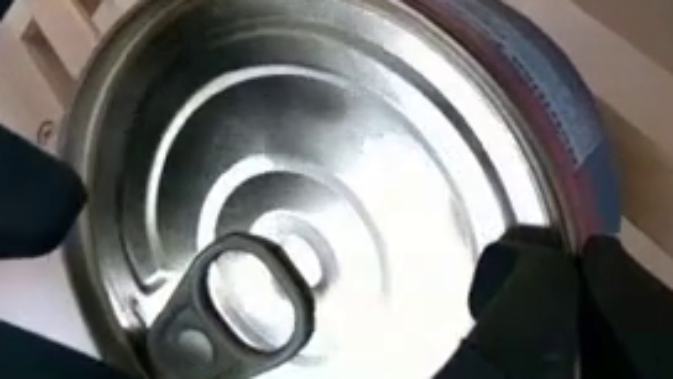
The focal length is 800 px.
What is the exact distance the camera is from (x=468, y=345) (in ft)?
0.240

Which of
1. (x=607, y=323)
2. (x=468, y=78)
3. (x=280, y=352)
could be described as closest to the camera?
(x=607, y=323)

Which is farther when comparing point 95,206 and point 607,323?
point 95,206

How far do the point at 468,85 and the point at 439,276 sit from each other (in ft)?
0.096

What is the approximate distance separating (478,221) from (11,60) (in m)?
0.240

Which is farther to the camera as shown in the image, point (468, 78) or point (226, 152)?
point (226, 152)

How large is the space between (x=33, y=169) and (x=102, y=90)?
0.032 metres

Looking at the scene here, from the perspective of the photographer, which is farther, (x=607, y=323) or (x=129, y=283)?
(x=129, y=283)

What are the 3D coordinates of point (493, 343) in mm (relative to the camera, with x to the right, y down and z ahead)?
(15, 14, 73)

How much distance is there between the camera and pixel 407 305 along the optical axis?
122 millimetres

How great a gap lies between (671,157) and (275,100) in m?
0.074

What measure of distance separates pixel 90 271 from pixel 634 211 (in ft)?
0.319

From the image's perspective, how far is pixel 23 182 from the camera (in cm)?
10.7

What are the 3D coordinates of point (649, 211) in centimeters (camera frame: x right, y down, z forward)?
(5.9, 0.4, 14.3)

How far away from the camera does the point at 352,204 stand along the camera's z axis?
0.122 metres

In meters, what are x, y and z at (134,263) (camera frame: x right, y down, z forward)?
(-0.033, 0.012, 0.146)

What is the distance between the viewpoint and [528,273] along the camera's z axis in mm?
88

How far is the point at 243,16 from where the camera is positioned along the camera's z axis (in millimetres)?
123

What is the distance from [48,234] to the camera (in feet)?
0.342

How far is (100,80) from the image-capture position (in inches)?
5.41

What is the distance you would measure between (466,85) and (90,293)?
79 millimetres

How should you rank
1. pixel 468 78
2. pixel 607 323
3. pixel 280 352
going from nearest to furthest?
pixel 607 323 < pixel 468 78 < pixel 280 352

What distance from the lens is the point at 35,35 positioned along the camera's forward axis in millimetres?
304
